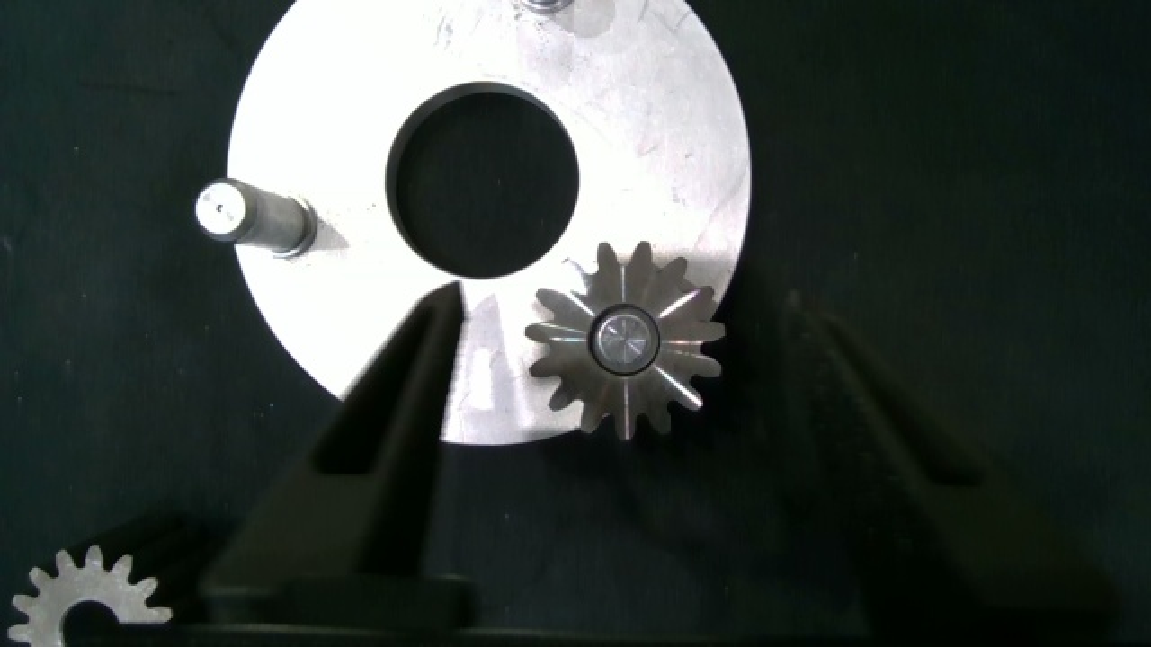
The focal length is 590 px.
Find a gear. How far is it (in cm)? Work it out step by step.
Position in the image: (630, 329)
Edges: (550, 400), (705, 286)
Apparent size = √((705 − 550)² + (400 − 286)²) = 192 px
Physical size ≈ 4.2 cm
Depth = focal length × physical size / apparent size = 590 × 4.2 / 192 = 12.9 cm
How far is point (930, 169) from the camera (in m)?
0.152
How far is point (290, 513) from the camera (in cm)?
7.2
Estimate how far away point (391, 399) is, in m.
0.092
